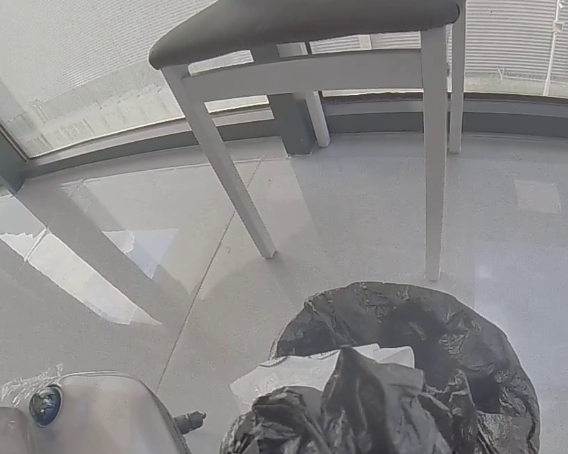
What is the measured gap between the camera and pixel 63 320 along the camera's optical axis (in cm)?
78.4

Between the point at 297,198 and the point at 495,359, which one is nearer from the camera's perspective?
the point at 495,359

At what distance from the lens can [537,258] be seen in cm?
51.7

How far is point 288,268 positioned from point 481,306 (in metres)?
0.352

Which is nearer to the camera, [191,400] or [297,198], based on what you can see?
[191,400]

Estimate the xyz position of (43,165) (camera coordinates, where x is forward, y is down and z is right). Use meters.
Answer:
(1.365, -0.283, -0.991)

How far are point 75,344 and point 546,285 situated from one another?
0.949m

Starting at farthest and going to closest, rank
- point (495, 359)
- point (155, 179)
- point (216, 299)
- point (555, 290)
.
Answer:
point (155, 179) > point (216, 299) > point (555, 290) > point (495, 359)

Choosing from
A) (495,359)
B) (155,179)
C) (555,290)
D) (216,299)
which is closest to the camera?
(495,359)

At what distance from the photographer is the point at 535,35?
66.0 cm

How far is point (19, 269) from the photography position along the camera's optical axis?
1.002 metres

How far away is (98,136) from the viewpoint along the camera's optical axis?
4.143ft

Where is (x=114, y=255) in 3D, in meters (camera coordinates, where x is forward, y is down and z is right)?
(0.876, 0.061, -0.432)

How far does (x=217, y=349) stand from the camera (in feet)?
1.992

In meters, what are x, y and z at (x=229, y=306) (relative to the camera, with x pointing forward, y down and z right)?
(0.660, 0.146, -0.105)

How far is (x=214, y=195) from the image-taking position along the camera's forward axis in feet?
2.940

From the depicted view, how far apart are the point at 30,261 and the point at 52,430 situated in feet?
2.964

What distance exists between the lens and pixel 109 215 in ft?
3.281

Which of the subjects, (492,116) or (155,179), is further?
(155,179)

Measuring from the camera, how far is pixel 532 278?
49.7 cm

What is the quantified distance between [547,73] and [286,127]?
642 mm

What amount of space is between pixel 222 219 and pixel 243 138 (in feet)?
0.967

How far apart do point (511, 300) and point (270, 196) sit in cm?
54.1
